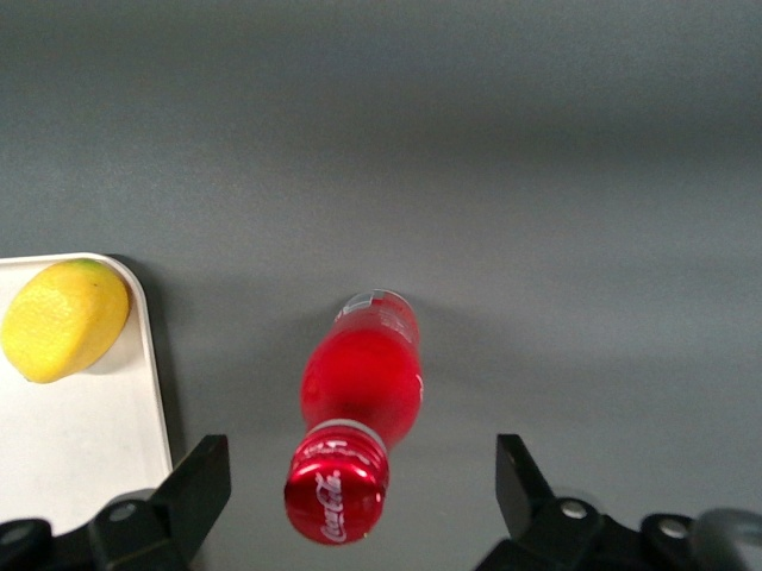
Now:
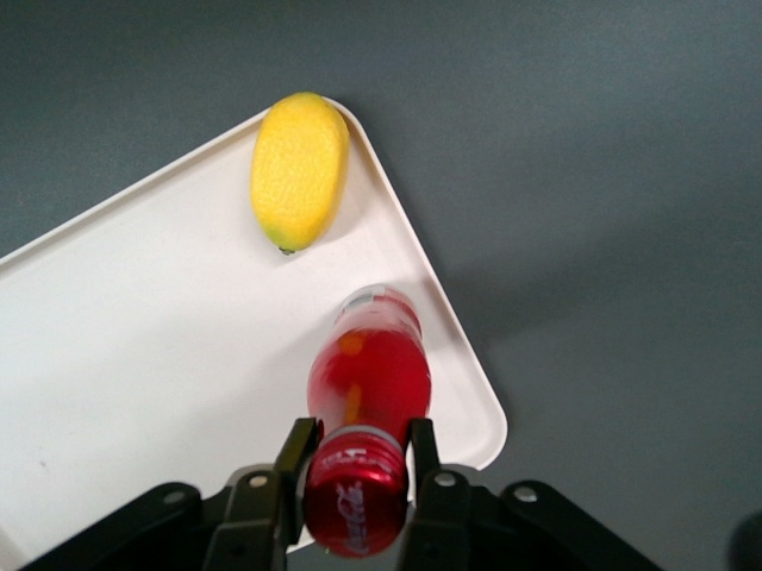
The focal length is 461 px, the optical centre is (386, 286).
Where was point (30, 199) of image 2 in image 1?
out of view
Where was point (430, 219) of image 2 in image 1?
[183, 391]
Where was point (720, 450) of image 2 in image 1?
out of view
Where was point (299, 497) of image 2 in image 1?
on the gripper
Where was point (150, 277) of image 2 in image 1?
out of view
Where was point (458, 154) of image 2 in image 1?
[225, 349]
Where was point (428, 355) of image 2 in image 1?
hidden
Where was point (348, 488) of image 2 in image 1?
moved
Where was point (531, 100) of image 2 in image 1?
[300, 332]
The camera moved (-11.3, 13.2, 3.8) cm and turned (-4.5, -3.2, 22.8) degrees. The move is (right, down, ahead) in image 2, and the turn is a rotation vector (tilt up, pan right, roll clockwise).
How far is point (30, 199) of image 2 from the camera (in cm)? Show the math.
In image 1: out of view, so can't triangulate
Depth by eye ≈ 28.0 cm
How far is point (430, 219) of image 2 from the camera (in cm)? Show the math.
In image 1: (183, 391)
Lens distortion: small
Corrected for the turn = (183, 391) rotated by (4.5, 3.2, -22.8) degrees = (263, 415)
Shift in y = 415 - 219 = 196 px
Pixels from centre = 415 - 286 = 129 px
Depth = (focal length * move down - pixels from centre * move ahead) / shift = (461 * 13.2 - 129 * 3.8) / 196 = (6085.2 - 490.2) / 196 = 5595 / 196 = 28.5 cm
